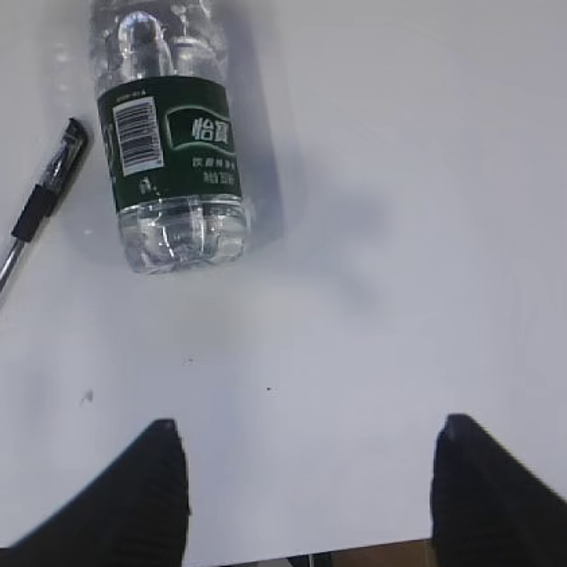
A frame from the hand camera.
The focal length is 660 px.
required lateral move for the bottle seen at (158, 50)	left
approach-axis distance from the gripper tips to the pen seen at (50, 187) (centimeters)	24.1
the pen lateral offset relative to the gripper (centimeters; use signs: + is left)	12.8
